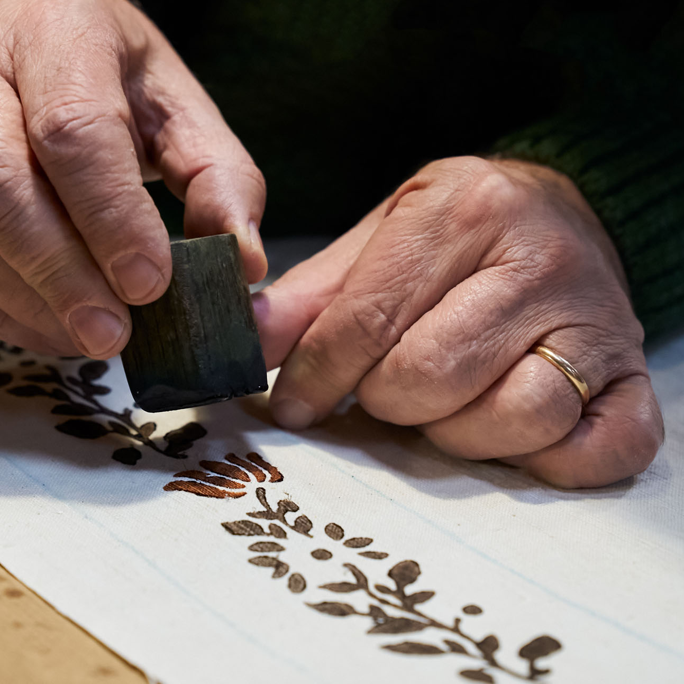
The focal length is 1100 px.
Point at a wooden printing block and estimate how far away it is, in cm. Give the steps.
Location: (197, 332)
Opposite edges: (173, 408), (227, 235)
Apparent size = √((227 - 173)² + (408 - 235)²) = 181 px
Physical size ≈ 4.9 cm
Depth = focal length × physical size / apparent size = 1100 × 4.9 / 181 = 29.8 cm
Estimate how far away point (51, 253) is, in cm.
28.6
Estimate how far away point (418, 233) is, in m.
0.306
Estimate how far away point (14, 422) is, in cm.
32.2
